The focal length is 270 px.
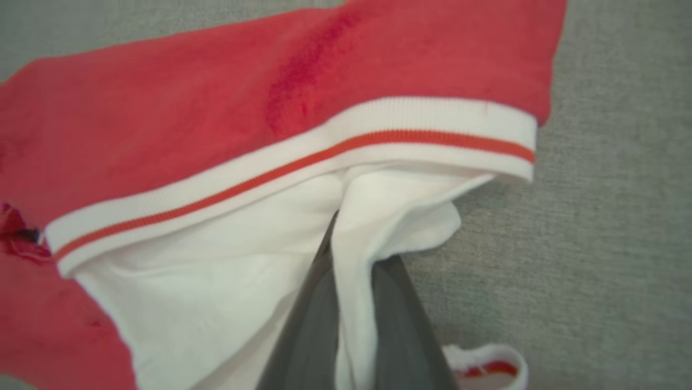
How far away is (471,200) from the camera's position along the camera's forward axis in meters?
0.091

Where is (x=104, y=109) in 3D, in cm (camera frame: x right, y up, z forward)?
(-11.1, 3.9, 11.9)

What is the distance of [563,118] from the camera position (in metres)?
0.093

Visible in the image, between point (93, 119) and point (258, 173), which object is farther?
point (93, 119)

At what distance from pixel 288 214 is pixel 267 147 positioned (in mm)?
27

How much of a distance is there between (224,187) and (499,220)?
97 millimetres

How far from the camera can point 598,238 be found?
83 mm

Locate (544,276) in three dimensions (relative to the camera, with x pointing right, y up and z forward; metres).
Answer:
(0.064, -0.026, 0.083)

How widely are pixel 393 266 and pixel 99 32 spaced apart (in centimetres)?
21.0

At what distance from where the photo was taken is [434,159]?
7.8 cm

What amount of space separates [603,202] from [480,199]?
0.039 meters

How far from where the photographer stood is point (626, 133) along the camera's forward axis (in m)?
0.088

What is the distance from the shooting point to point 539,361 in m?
0.079

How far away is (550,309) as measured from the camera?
3.19 inches

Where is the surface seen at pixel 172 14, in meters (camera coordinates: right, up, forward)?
(-0.094, 0.098, 0.140)

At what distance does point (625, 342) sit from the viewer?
7.6 centimetres

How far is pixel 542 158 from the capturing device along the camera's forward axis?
9.1 centimetres

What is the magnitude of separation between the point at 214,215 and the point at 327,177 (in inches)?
1.67

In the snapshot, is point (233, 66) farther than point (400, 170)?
Yes

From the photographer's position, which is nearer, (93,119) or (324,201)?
(324,201)

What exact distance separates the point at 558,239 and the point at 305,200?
0.085 metres
